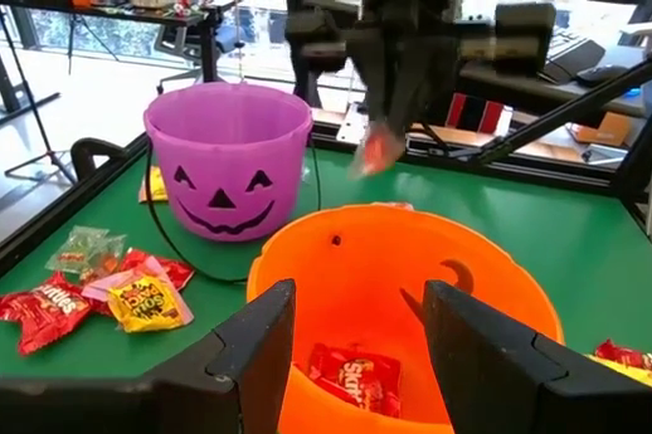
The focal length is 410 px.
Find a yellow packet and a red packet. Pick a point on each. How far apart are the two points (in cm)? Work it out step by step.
Yellow packet: at (149, 308), depth ≈ 35.9 cm
Red packet: at (48, 308), depth ≈ 35.4 cm
Gap in the image plane ≈ 8.7 cm
Depth gap = 35.9 − 35.4 = 0.5 cm
Straight-line distance = √(gap in the image plane² + depth gap²) = √(8.7² + 0.5²) = 8.7 cm
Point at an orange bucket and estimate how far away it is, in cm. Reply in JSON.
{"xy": [356, 252], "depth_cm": 32.1}
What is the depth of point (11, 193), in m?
1.952
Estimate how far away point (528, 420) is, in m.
0.060
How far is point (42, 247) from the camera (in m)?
0.439
